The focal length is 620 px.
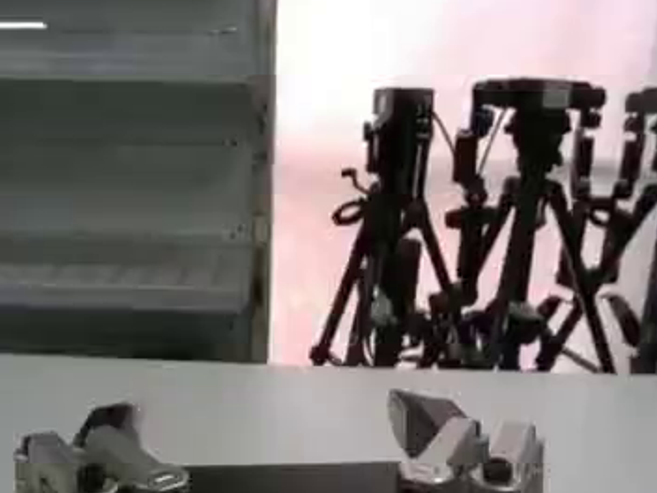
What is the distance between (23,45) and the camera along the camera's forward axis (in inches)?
49.28

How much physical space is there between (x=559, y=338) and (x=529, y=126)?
0.466 metres

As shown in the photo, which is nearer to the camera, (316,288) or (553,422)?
(553,422)

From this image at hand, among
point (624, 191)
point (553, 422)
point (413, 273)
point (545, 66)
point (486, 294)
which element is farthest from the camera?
point (545, 66)

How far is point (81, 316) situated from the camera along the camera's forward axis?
1.311 m

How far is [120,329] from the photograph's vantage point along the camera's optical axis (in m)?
1.322

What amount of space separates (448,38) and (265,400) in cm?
127.4

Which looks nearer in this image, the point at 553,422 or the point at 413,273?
the point at 553,422

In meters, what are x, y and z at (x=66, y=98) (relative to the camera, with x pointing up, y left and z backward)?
(0.311, 0.552, -1.260)

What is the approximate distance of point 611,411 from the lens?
0.509 m

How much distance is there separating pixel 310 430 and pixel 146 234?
0.971m

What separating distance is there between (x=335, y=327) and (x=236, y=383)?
85.7 cm

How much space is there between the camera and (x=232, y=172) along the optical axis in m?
1.320

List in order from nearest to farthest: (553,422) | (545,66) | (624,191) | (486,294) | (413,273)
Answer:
(553,422) → (413,273) → (486,294) → (624,191) → (545,66)

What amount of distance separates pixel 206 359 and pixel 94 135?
1.774 ft

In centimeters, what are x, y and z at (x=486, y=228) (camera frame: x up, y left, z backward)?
(3.0, -28.3, -117.3)

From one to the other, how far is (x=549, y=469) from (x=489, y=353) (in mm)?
769

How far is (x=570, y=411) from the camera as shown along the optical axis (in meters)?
0.504

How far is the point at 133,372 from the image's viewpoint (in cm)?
52.7

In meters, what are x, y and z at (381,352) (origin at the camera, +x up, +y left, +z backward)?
(-0.185, -0.089, -1.085)

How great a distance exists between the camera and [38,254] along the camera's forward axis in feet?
3.766

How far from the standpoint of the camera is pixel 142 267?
3.604 ft
